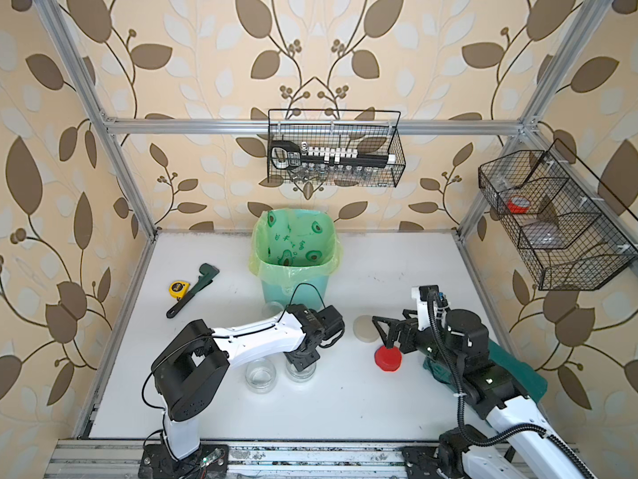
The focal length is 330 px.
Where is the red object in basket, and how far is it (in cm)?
(515, 209), 82.2 cm
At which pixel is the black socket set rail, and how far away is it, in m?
(290, 154), 0.841 m
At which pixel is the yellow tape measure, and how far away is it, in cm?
(177, 289), 103.7 cm
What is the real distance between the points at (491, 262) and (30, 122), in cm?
135.4
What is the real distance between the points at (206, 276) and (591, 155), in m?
1.06
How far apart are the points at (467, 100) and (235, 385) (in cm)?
98.3
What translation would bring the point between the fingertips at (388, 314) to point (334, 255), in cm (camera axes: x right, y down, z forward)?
-12.1, -14.0, 4.7
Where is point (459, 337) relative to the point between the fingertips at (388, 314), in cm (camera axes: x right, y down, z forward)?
6.1, 0.8, -20.2
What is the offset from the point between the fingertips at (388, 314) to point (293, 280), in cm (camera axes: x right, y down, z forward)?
-22.3, -7.9, 3.4
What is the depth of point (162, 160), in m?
1.03
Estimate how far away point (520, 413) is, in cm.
50.6
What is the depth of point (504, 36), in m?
0.77
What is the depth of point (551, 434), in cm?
47.8
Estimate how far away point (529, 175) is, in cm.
87.2
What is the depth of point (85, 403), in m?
0.89
